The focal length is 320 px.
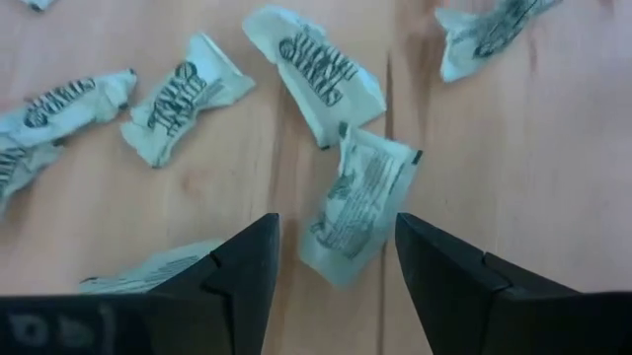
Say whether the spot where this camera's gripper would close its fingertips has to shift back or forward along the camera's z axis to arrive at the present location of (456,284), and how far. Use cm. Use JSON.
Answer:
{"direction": "back", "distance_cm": 3.6}

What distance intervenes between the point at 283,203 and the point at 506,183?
81 mm

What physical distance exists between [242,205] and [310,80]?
0.181 feet

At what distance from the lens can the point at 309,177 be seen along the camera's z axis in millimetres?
124

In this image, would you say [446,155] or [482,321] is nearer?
[482,321]

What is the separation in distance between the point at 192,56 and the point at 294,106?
0.05m

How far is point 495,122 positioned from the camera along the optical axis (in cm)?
12.1

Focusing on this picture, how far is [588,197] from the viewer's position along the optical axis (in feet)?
0.36

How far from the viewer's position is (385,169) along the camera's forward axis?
0.381 feet

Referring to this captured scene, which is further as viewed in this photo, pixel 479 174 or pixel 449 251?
pixel 479 174

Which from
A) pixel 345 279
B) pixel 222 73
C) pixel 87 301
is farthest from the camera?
pixel 222 73

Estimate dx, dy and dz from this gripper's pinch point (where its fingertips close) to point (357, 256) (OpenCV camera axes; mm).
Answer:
(5, 10, 1)

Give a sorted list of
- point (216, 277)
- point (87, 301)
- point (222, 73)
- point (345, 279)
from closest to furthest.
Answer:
1. point (87, 301)
2. point (216, 277)
3. point (345, 279)
4. point (222, 73)

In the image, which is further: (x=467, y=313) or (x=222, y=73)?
(x=222, y=73)

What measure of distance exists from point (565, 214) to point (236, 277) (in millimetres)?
113

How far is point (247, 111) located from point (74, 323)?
0.353 feet

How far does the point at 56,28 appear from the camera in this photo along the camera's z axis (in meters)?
0.15

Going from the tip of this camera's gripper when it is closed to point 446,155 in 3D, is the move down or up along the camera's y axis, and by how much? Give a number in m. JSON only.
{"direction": "up", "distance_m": 0.026}

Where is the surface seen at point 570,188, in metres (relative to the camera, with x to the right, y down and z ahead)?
(0.091, 0.005, 0.113)

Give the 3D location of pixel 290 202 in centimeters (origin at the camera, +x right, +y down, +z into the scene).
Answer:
(-0.8, 1.0, 12.3)

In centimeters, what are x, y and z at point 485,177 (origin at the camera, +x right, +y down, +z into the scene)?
(6.3, 0.1, 11.7)

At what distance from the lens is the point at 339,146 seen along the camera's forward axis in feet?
0.41

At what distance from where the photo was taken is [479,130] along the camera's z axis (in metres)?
0.12

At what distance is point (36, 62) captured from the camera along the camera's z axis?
15.1cm

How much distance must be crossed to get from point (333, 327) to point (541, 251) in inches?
3.00

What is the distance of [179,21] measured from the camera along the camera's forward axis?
147 mm

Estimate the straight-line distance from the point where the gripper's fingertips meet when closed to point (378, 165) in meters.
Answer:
0.03
